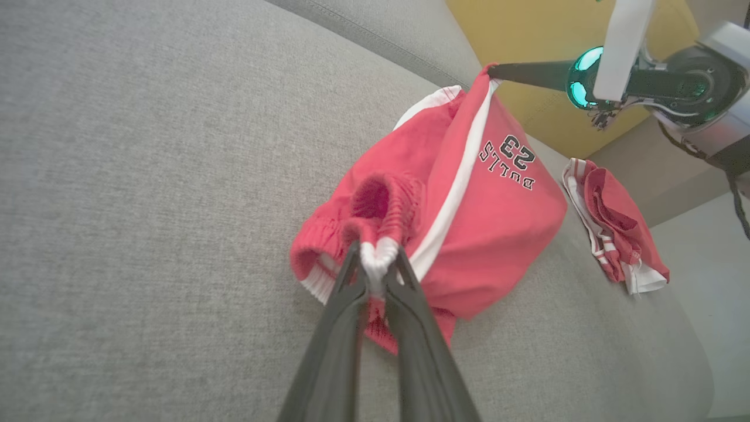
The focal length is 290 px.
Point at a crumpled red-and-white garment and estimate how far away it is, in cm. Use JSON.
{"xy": [614, 223], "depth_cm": 33.7}
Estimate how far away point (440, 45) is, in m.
0.57
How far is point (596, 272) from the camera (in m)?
0.32
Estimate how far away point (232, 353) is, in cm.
11.4
